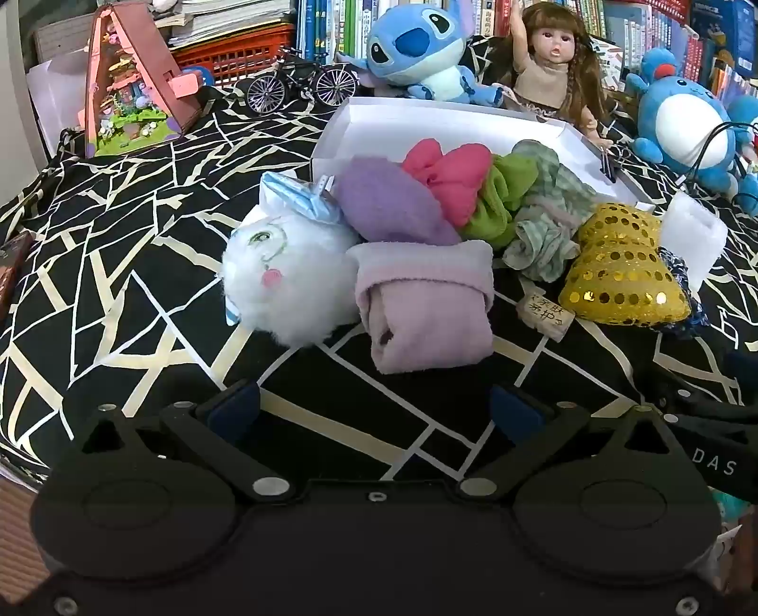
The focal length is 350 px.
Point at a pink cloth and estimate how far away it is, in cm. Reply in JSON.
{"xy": [425, 300], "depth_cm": 14.2}
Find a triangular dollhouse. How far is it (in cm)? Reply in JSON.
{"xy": [140, 103], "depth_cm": 37.3}
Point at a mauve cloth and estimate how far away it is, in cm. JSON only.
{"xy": [383, 202], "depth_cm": 16.1}
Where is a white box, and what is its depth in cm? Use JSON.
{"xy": [367, 127], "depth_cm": 39.8}
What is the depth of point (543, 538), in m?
0.041
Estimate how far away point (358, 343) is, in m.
0.176
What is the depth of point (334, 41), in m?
0.466
